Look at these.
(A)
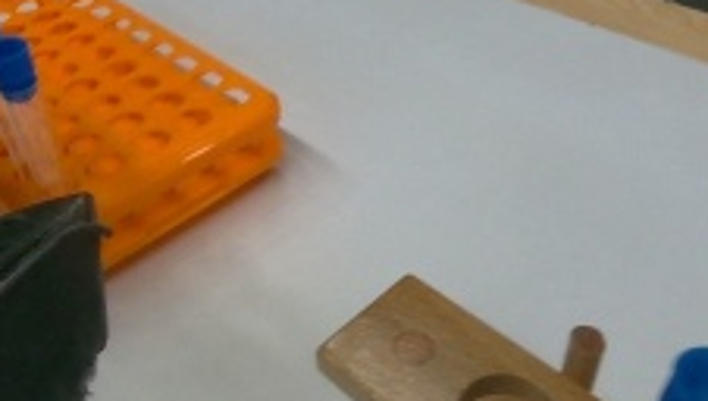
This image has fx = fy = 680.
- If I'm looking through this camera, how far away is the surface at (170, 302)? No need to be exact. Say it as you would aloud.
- two hundred ninety-five millimetres
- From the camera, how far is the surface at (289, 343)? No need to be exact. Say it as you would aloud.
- two hundred seventy-five millimetres
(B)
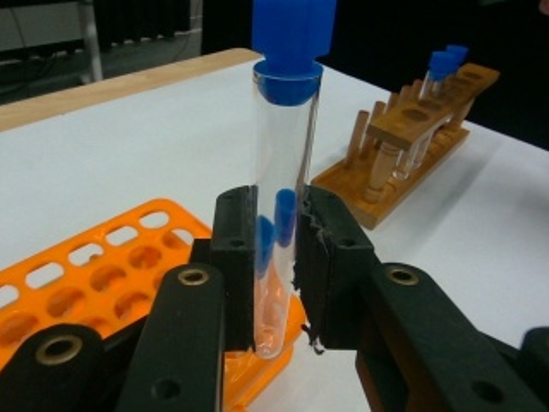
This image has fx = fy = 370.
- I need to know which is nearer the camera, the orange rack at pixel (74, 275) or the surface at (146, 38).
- the orange rack at pixel (74, 275)
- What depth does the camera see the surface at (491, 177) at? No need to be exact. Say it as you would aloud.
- four hundred twenty-four millimetres
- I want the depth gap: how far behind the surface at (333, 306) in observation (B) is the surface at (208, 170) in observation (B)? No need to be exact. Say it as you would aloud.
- two hundred seventy-one millimetres
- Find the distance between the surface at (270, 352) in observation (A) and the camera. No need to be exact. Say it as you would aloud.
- two hundred seventy-three millimetres
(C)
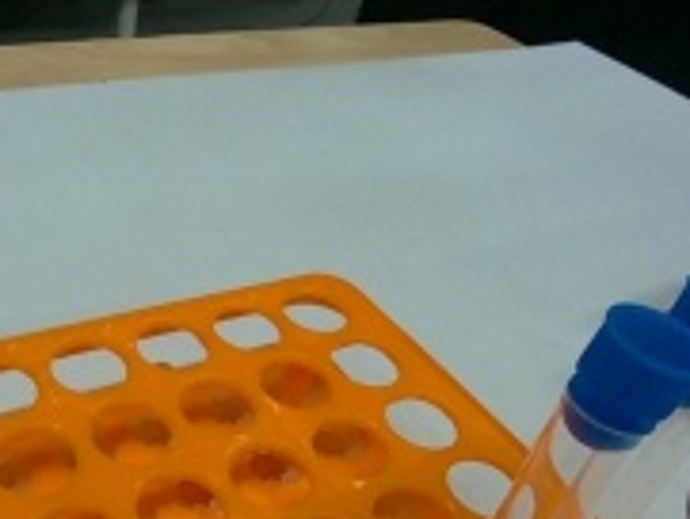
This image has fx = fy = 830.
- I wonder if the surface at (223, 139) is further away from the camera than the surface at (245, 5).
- nope
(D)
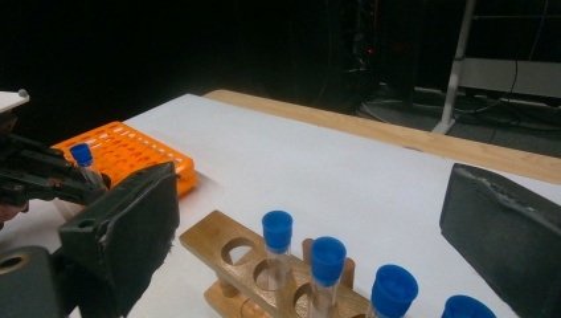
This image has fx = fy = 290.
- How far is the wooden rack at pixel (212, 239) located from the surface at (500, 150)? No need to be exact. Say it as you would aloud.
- four hundred thirty-four millimetres
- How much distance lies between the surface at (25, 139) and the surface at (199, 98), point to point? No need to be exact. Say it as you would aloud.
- four hundred nineteen millimetres
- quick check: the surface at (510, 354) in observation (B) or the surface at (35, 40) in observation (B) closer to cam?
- the surface at (510, 354) in observation (B)
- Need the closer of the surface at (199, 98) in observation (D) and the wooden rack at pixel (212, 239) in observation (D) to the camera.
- the wooden rack at pixel (212, 239) in observation (D)
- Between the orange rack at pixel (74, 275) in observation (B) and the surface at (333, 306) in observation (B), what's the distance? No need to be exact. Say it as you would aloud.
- one hundred fifty-four millimetres
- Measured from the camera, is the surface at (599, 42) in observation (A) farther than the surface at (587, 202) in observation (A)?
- yep
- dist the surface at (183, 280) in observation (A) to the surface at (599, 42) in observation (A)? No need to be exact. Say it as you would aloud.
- two hundred ninety-one millimetres
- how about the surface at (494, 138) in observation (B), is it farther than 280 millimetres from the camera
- yep
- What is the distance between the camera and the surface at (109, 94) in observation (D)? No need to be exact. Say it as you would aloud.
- one thousand one hundred sixty millimetres
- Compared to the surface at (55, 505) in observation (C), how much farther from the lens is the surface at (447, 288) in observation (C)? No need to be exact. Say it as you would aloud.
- one hundred ninety-six millimetres
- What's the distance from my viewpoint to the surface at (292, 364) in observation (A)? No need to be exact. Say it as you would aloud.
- two hundred sixty-eight millimetres
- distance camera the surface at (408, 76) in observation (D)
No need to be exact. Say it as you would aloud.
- one thousand six hundred forty-one millimetres
